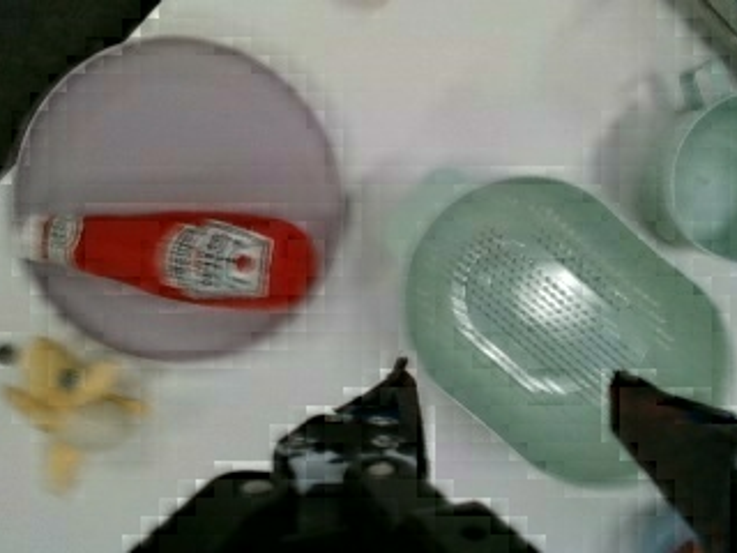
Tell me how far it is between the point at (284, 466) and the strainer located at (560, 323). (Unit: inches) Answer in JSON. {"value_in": 17}
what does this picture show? it's a view from above of a white surface with a ketchup bottle on a round plate, a green oval strainer, a cup and a small yellow toy, with black gripper fingers at the bottom.
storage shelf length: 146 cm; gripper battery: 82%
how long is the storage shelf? 146 cm
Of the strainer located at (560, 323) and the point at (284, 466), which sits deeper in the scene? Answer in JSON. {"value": "strainer located at (560, 323)"}
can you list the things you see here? there's a red ketchup bottle, a round greyish plate, a green oval strainer, a pale green cup, a small yellow toy and a black gripper.
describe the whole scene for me a black gripper reaches in from the bottom over a white surface. on the left, a red ketchup bottle lies on a round greyish-purple plate with a yellow toy below it. on the right there's a green oval strainer with holes in it, and a pale green cup is partly cut off at the edge.
